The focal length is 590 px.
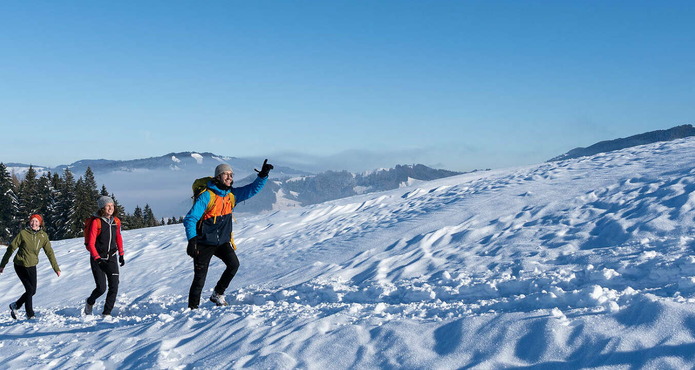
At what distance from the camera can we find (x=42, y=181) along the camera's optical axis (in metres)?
66.4

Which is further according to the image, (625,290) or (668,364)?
(625,290)

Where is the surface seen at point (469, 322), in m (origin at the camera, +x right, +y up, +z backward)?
(1.05, -1.17, -5.13)

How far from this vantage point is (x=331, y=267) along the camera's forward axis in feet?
31.1

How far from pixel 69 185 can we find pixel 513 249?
6666 cm

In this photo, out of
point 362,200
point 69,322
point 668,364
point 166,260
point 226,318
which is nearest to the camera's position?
point 668,364

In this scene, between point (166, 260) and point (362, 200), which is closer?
point (166, 260)

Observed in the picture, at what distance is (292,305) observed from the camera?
283 inches

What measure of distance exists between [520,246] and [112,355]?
513 centimetres

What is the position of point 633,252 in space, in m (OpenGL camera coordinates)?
(3.14, -0.74, -6.46)

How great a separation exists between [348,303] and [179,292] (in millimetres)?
4124

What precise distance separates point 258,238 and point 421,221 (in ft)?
15.6

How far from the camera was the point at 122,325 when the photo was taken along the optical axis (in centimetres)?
777

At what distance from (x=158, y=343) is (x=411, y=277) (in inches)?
126

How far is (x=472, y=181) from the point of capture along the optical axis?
16464 mm

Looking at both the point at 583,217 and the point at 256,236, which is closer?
the point at 583,217

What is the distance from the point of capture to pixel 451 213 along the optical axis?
1169cm

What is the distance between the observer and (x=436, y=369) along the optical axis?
4.39 metres

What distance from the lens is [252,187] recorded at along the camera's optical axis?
7759mm

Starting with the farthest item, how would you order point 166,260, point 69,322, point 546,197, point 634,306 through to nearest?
point 166,260 → point 546,197 → point 69,322 → point 634,306

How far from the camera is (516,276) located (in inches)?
261

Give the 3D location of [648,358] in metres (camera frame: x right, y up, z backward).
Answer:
(1.92, -1.10, -3.79)

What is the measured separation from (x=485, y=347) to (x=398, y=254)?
479cm
